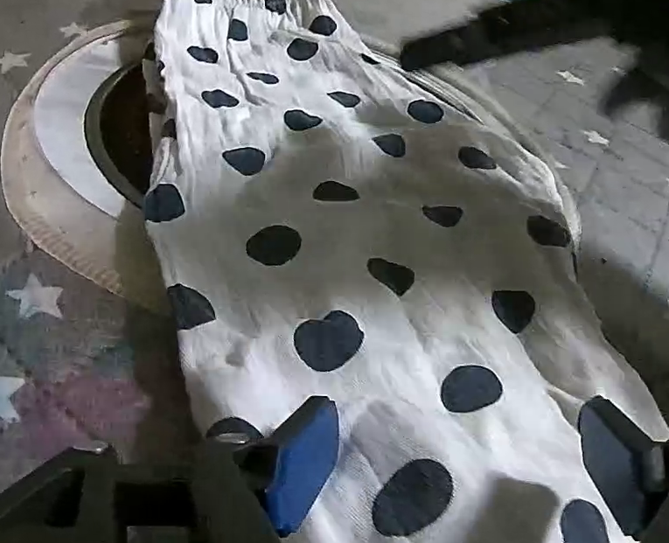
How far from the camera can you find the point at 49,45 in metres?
0.361

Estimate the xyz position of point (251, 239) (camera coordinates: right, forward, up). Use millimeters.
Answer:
(-32, 247, 12)

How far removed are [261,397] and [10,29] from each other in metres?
0.335

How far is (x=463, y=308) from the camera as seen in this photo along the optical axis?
0.766 ft

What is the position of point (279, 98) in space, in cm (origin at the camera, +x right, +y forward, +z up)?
(-3.2, 34.8, 9.4)

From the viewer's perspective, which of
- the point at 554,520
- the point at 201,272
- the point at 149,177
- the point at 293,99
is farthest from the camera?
the point at 293,99

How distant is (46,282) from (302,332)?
9.8 centimetres

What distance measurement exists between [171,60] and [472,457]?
281 mm

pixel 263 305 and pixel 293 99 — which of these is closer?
pixel 263 305

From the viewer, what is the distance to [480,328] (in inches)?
8.85

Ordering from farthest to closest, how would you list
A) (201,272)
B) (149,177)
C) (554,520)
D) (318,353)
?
(149,177)
(201,272)
(318,353)
(554,520)

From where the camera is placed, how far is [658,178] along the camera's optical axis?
398 mm

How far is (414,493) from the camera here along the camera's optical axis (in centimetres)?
15.8

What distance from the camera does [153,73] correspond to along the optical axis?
1.143ft

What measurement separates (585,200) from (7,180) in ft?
0.988

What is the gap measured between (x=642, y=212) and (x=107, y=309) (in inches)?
11.76

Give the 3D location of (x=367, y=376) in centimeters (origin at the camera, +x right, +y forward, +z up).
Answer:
(0.9, 18.9, -3.1)

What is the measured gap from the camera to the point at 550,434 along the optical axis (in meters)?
0.184

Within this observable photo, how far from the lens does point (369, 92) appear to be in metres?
0.378

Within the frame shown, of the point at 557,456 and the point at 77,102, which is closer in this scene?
the point at 557,456

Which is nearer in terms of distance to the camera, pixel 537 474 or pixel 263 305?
pixel 537 474

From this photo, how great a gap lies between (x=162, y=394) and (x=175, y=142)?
0.133 m

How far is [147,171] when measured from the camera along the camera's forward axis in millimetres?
289
